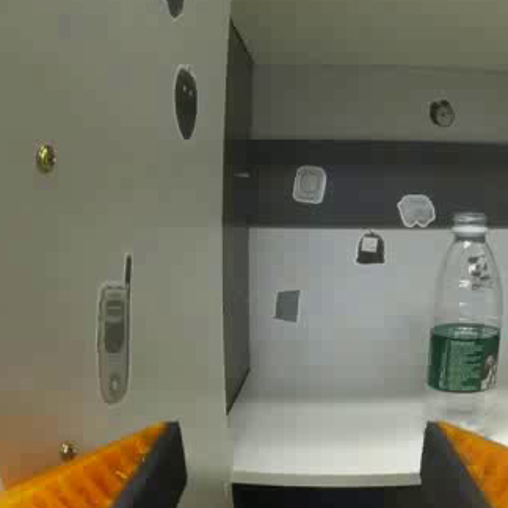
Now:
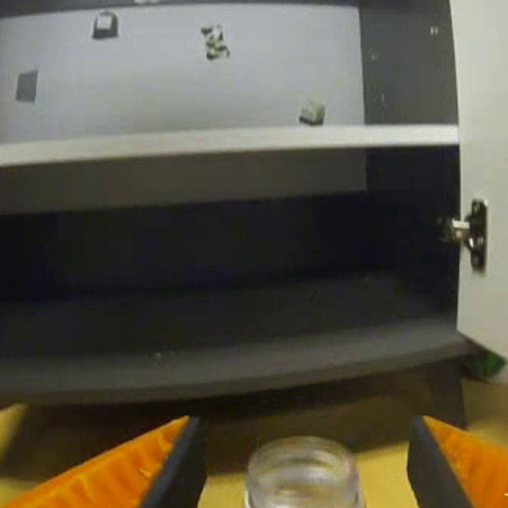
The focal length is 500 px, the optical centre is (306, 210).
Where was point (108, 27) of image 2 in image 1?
[374, 250]
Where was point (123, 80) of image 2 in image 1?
[388, 308]
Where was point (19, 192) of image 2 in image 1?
hidden
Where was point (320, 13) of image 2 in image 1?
out of view
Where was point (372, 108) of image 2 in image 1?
out of view
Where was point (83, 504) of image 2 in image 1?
on the gripper
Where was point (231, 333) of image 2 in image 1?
out of view
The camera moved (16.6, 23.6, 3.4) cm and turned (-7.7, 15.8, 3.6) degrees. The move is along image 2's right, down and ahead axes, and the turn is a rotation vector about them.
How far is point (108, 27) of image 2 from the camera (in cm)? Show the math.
Match in image 1: (374, 250)
Lens distortion: too large to triangulate
Depth by eye ≈ 55.9 cm
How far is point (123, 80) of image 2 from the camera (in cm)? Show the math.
Match in image 1: (388, 308)
Lens distortion: too large to triangulate
Depth by eye ≈ 57.5 cm
